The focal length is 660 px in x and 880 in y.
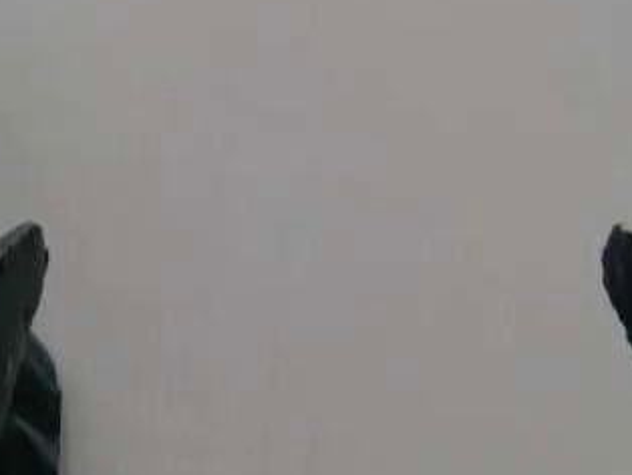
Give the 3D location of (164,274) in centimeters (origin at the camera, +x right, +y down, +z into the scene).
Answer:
(-9.0, 1.7, 37.5)

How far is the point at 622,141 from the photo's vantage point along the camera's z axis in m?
0.402

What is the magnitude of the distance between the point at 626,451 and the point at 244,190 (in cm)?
25.7

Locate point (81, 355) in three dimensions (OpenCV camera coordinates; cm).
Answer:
(-13.8, 5.2, 37.1)

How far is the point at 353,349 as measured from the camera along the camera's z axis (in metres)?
0.389

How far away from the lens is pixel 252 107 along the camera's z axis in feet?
1.236

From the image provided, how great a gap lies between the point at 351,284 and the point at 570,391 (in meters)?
0.140

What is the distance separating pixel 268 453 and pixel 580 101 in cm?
23.9

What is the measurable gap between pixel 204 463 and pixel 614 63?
29.8cm

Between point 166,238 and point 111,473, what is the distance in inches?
4.31

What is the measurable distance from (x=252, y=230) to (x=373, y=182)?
0.073 m

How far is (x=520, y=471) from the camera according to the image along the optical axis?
40.3 centimetres

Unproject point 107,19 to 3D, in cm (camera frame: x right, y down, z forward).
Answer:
(-12.1, -9.4, 36.5)

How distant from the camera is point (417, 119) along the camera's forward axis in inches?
15.27

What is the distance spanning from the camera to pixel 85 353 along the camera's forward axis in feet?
1.219

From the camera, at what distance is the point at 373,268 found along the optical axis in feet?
1.274

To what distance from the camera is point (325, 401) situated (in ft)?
1.274

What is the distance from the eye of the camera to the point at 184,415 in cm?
37.9
